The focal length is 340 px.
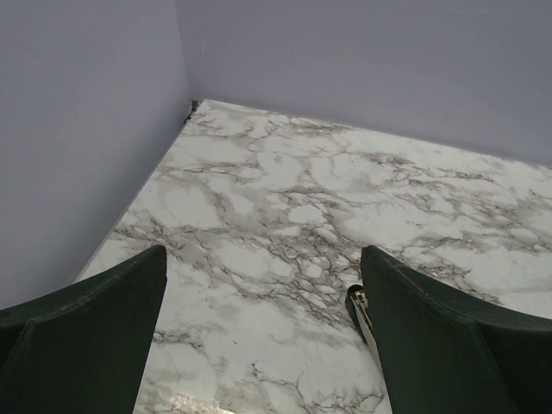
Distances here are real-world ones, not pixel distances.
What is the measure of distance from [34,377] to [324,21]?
2.025ft

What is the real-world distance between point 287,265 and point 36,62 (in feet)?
1.219

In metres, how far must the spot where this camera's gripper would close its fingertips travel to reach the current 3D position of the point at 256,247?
0.335

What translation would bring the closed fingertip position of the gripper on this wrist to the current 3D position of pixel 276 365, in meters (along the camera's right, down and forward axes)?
(0.004, 0.156, 0.231)

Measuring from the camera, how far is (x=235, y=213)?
51.8 cm

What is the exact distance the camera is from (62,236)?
0.436m

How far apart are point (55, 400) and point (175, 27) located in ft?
2.177

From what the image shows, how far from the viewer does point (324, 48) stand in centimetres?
59.1

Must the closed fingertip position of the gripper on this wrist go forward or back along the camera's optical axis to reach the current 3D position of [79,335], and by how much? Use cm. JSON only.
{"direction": "back", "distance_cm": 6.6}

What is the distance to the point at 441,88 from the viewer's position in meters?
0.593

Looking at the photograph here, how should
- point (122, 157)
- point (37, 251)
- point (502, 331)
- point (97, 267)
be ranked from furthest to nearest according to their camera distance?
point (122, 157), point (97, 267), point (37, 251), point (502, 331)

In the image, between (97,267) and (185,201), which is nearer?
(97,267)

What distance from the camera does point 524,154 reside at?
0.645m

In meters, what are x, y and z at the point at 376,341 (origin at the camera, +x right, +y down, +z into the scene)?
(0.037, 0.049, 0.128)

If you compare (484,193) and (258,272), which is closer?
(258,272)

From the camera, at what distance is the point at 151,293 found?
0.424ft

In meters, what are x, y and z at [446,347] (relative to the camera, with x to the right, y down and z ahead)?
(0.038, 0.031, 0.075)

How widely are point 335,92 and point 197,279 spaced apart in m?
0.432

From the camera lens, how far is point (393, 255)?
48.6 cm

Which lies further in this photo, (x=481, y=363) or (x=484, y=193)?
(x=484, y=193)

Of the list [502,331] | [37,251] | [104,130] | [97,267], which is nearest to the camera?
[502,331]

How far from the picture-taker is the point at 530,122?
600 millimetres

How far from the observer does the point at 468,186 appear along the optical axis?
23.18 inches

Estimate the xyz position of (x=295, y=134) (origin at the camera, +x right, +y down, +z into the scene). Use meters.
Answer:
(0.033, -0.148, 0.652)

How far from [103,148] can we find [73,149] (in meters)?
0.056

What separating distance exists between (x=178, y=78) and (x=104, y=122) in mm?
232

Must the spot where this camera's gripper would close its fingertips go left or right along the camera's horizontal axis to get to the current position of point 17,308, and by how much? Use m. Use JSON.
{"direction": "left", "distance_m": 0.058}
